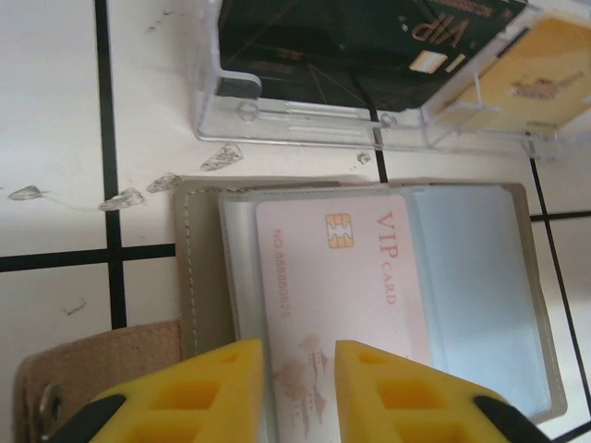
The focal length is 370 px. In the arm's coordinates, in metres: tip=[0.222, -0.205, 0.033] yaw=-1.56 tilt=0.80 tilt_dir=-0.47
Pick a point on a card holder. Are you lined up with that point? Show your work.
Card holder: pixel (199, 268)
Spot straight below the gripper: (274, 350)
Gap right in the image: about -0.022 m
Gap up in the image: about 0.024 m
Image right, in the arm's axes = (cos(yaw), sin(yaw)) = (cos(-1.56), sin(-1.56)) = (0.011, -1.000)
Image up, in the arm's axes = (-sin(yaw), cos(yaw)) = (1.000, 0.011)
Move = gap right * image right + gap up * image up = -0.022 * (0.011, -1.000) + 0.024 * (1.000, 0.011) = (0.024, 0.022) m
Goal = tip + move = (0.222, -0.205) + (0.024, 0.022) = (0.246, -0.183) m
Distance to move = sqrt(0.024^2 + 0.022^2) = 0.033 m
Lined up (within 0.02 m)? 0.033 >= 0.02, so no
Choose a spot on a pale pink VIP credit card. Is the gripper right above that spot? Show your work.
Pale pink VIP credit card: pixel (342, 277)
Spot straight below the gripper: (274, 350)
Gap right in the image: about 0.023 m
Gap up in the image: about 0.022 m
Image right, in the arm's axes = (cos(yaw), sin(yaw)) = (cos(-1.56), sin(-1.56)) = (0.011, -1.000)
Image up, in the arm's axes = (-sin(yaw), cos(yaw)) = (1.000, 0.011)
Move = gap right * image right + gap up * image up = 0.023 * (0.011, -1.000) + 0.022 * (1.000, 0.011) = (0.022, -0.023) m
Goal = tip + move = (0.222, -0.205) + (0.022, -0.023) = (0.244, -0.228) m
Distance to move = sqrt(0.022^2 + (-0.023)^2) = 0.032 m
Lined up (within 0.02 m)? 0.032 >= 0.02, so no
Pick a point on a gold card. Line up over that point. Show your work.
Gold card: pixel (545, 78)
Spot straight below the gripper: (274, 350)
Gap right in the image: about 0.106 m
Gap up in the image: about 0.104 m
Image right, in the arm's axes = (cos(yaw), sin(yaw)) = (cos(-1.56), sin(-1.56)) = (0.011, -1.000)
Image up, in the arm's axes = (-sin(yaw), cos(yaw)) = (1.000, 0.011)
Move = gap right * image right + gap up * image up = 0.106 * (0.011, -1.000) + 0.104 * (1.000, 0.011) = (0.105, -0.105) m
Goal = tip + move = (0.222, -0.205) + (0.105, -0.105) = (0.327, -0.310) m
Distance to move = sqrt(0.105^2 + (-0.105)^2) = 0.148 m
Already lined up (within 0.02 m)? 0.148 >= 0.02, so no
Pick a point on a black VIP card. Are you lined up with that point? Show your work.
Black VIP card: pixel (314, 37)
Spot straight below the gripper: (274, 350)
Gap right in the image: about 0.001 m
Gap up in the image: about 0.089 m
Image right, in the arm's axes = (cos(yaw), sin(yaw)) = (cos(-1.56), sin(-1.56)) = (0.011, -1.000)
Image up, in the arm's axes = (-sin(yaw), cos(yaw)) = (1.000, 0.011)
Move = gap right * image right + gap up * image up = 0.001 * (0.011, -1.000) + 0.089 * (1.000, 0.011) = (0.089, 0.000) m
Goal = tip + move = (0.222, -0.205) + (0.089, 0.000) = (0.311, -0.205) m
Distance to move = sqrt(0.089^2 + 0.000^2) = 0.089 m
Lined up (within 0.02 m)? 0.089 >= 0.02, so no
